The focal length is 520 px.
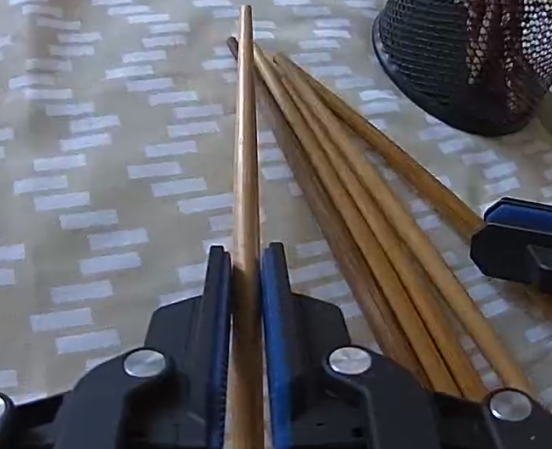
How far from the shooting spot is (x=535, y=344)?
152 mm

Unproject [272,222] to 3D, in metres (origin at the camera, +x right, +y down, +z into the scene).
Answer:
(-0.001, 0.000, 0.153)

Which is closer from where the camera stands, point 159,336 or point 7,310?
point 159,336

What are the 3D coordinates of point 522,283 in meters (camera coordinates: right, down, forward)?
(0.076, 0.021, 0.149)

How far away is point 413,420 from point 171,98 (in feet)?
0.43

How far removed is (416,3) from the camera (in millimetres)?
175

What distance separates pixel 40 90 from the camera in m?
0.15

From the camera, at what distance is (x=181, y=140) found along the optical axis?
0.524ft

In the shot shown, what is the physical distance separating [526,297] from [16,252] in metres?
0.16

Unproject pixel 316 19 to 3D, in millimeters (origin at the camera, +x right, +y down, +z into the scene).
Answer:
(18, -84, 205)

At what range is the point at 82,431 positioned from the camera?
6.7 centimetres

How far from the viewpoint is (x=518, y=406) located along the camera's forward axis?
0.07 meters

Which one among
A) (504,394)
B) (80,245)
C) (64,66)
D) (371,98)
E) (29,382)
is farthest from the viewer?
(371,98)

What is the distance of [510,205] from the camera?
15.4 cm

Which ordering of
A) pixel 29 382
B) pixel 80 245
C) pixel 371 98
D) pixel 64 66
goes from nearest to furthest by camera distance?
pixel 29 382 → pixel 80 245 → pixel 64 66 → pixel 371 98

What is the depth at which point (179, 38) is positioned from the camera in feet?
0.59

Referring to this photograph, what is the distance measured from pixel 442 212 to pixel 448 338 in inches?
1.81

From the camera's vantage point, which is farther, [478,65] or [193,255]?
[478,65]

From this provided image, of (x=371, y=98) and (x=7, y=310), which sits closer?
(x=7, y=310)

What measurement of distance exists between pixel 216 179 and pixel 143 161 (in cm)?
2.3

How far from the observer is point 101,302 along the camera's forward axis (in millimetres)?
130

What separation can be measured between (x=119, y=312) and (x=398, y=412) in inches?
3.18

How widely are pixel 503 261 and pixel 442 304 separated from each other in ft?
0.08
